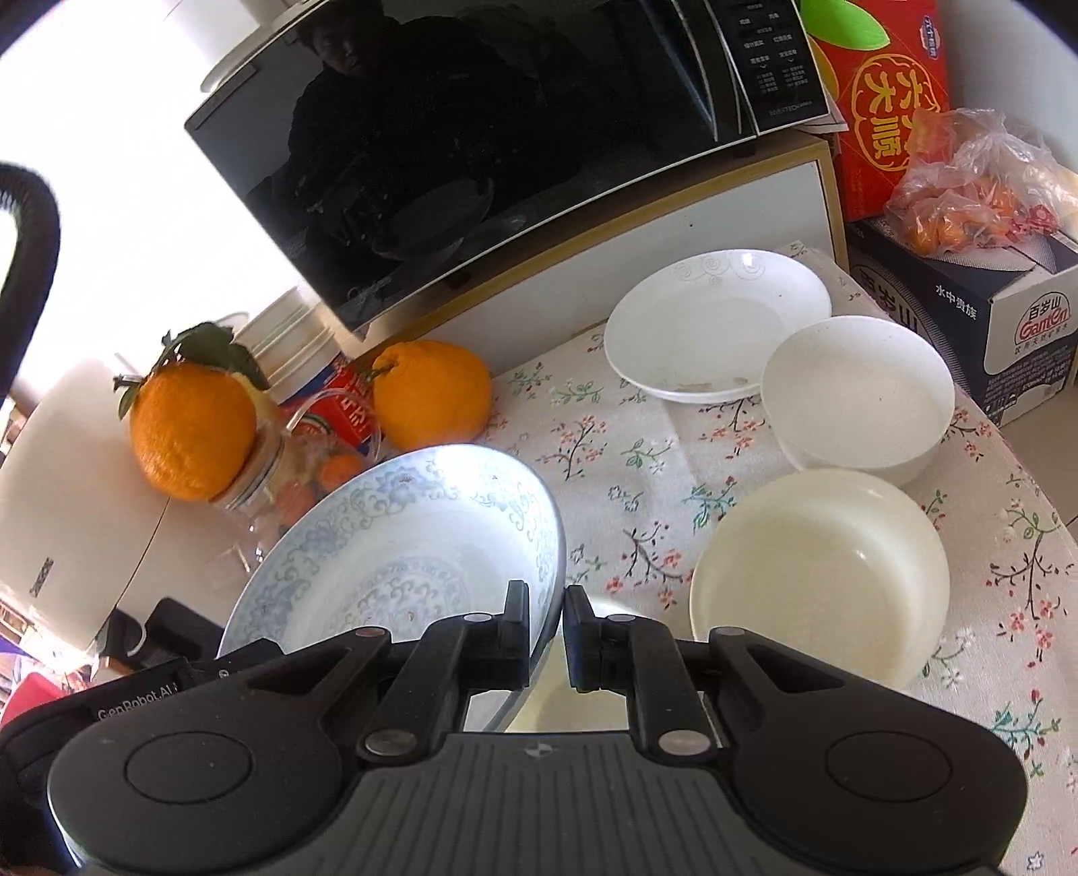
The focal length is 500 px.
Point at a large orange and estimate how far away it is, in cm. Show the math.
Pixel: (432, 387)
Endpoints: (373, 401), (491, 383)
Size in the image = sqrt((491 - 373)^2 + (401 - 383)^2) = 119 px
True size ≈ 9.5 cm
Depth = focal length * true size / size in the image = 500 * 9.5 / 119 = 39.9 cm
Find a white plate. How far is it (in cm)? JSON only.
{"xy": [694, 333], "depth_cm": 36.9}
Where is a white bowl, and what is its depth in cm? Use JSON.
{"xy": [829, 564], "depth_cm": 21.4}
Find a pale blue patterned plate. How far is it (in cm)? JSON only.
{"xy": [428, 536], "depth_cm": 20.0}
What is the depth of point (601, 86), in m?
0.270
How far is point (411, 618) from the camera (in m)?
0.181
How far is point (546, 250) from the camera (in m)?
0.403
